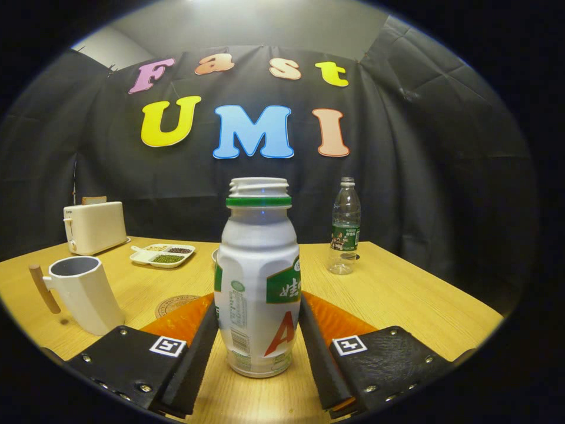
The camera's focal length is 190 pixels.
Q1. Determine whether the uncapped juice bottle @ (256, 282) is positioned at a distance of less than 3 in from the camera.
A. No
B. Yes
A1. A. No

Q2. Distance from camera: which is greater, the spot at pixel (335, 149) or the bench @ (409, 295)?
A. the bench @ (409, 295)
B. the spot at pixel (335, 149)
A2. B. the spot at pixel (335, 149)

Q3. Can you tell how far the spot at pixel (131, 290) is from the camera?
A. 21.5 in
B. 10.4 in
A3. B. 10.4 in

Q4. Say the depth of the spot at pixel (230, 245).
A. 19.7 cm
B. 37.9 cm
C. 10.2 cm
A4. C. 10.2 cm

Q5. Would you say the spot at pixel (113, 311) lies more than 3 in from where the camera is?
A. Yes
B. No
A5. A. Yes

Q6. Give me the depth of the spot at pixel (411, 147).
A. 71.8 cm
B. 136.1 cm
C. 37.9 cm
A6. A. 71.8 cm

